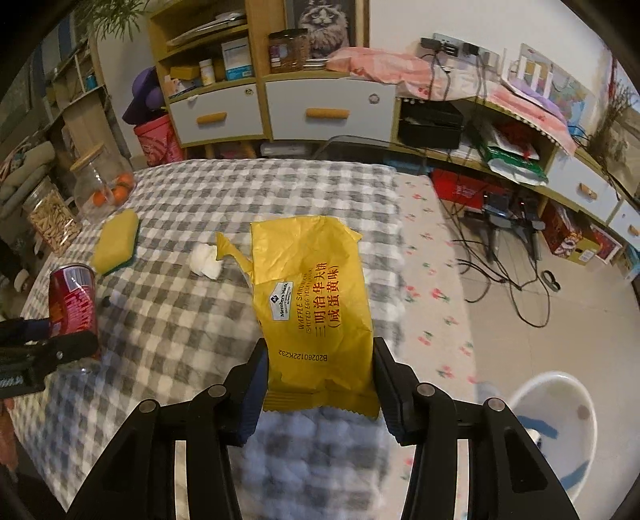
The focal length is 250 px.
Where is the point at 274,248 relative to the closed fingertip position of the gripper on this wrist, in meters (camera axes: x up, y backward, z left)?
(0.055, -0.008, 0.028)

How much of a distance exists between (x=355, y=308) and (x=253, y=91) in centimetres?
73.8

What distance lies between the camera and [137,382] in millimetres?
161

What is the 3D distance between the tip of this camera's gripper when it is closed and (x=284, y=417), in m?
0.067

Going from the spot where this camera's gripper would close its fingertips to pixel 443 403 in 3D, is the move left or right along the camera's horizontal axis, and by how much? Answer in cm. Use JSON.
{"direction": "right", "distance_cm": 3.8}

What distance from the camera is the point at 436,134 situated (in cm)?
54.9

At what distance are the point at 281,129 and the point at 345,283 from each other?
70.0cm

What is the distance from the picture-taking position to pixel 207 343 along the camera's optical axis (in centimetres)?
18.5

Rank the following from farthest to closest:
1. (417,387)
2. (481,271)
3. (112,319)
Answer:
(481,271), (112,319), (417,387)

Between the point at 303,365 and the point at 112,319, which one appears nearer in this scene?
the point at 303,365

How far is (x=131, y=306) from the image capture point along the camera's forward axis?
0.678 ft

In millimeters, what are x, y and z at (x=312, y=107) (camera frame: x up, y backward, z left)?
(479, -555, 25)

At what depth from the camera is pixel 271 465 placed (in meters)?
0.131

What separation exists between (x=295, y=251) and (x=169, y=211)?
0.262 metres

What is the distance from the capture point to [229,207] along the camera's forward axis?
284 millimetres

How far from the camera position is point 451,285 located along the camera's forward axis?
0.707 feet

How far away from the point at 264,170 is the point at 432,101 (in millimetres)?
547

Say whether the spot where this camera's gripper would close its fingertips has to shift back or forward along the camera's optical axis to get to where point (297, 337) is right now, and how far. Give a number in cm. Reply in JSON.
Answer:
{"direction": "back", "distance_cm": 1.8}

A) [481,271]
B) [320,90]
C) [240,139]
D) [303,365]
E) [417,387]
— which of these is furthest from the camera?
[240,139]

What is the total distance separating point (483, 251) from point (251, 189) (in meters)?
0.667

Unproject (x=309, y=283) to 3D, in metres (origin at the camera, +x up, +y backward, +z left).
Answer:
(-0.001, -0.118, 0.006)

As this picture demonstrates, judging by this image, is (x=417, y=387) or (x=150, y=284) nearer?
(x=417, y=387)

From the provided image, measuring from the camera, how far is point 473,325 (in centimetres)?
50.2

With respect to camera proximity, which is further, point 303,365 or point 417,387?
point 303,365

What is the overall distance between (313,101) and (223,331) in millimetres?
637

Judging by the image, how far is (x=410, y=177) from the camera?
32.0cm

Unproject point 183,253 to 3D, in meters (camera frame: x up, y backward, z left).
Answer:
(0.032, -0.245, 0.155)
